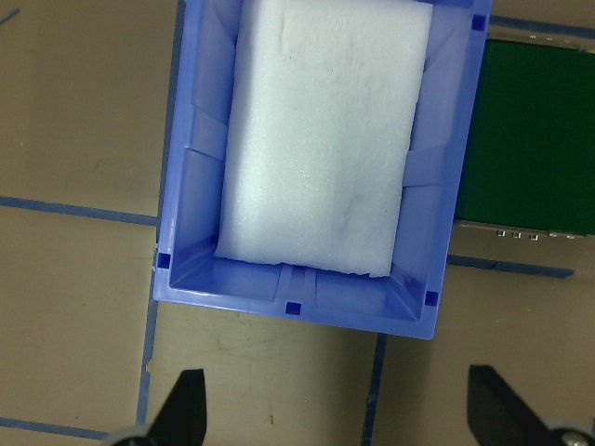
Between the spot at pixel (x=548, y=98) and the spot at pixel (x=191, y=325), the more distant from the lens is the spot at pixel (x=191, y=325).
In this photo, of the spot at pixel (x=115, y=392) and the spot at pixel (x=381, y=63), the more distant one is the spot at pixel (x=115, y=392).
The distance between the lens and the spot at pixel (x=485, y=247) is 44cm.
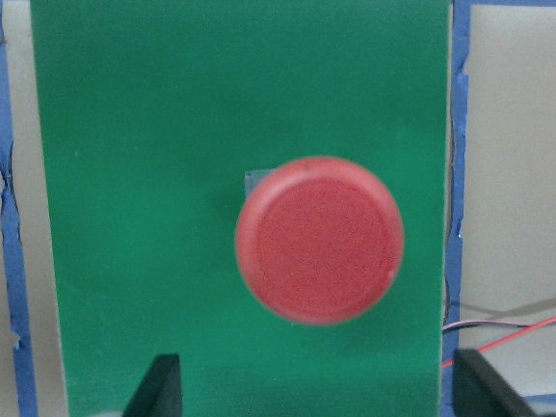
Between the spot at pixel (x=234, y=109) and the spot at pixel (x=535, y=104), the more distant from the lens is the spot at pixel (x=535, y=104).
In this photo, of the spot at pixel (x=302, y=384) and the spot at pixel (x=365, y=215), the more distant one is the spot at pixel (x=302, y=384).
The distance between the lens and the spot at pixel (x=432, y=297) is 18cm.
